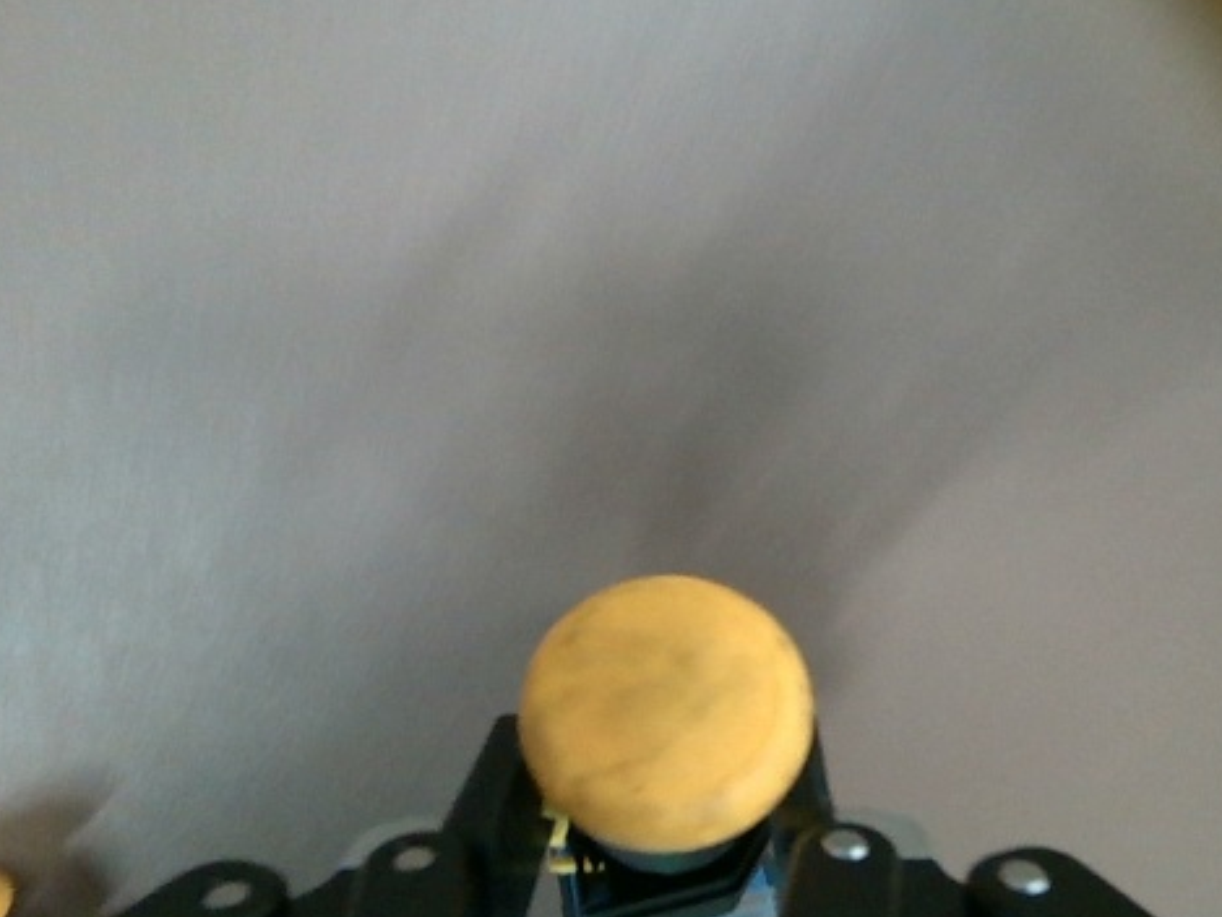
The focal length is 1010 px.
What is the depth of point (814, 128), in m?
0.187
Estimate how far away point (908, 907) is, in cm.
11.1
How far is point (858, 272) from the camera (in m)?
0.195
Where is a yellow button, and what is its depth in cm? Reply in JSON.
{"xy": [665, 720], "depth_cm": 12.0}
